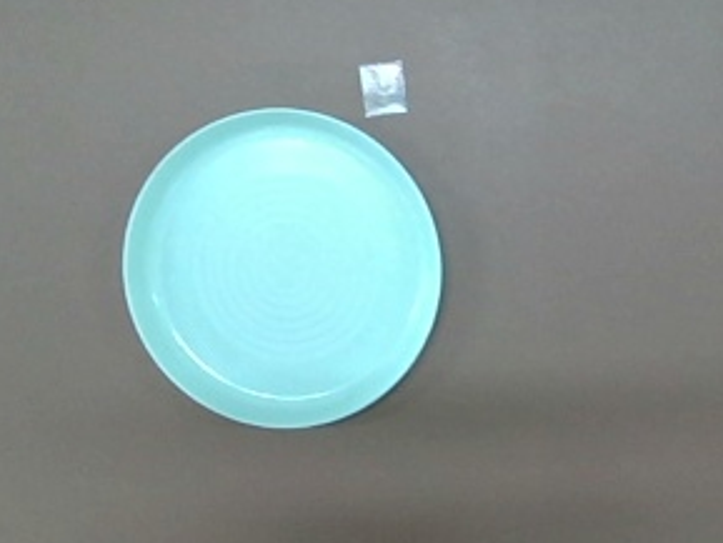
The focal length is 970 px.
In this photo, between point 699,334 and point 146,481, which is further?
point 146,481

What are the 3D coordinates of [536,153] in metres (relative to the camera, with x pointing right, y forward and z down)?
(0.102, 0.563, -0.067)

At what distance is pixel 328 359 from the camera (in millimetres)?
582

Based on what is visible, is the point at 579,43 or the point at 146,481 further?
the point at 146,481

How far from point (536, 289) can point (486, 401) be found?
0.242 feet

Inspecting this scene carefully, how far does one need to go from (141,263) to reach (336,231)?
0.116 m

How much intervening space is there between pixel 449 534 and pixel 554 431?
91mm

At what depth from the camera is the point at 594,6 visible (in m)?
0.554

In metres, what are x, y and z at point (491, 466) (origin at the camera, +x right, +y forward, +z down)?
(0.079, 0.579, 0.119)

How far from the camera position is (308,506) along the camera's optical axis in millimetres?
592

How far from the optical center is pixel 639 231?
56.0 centimetres

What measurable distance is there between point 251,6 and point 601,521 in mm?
368

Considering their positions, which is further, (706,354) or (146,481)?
(146,481)

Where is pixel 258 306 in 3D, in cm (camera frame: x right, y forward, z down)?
(-6.0, 58.4, 2.2)

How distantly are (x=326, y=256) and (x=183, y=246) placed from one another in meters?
0.085

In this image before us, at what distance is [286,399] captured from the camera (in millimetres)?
585

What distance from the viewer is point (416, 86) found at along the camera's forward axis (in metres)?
0.568

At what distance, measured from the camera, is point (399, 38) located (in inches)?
22.30

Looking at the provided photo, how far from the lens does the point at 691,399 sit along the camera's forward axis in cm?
56.4

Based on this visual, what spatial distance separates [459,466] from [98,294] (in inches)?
9.49

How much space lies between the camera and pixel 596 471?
1.880ft
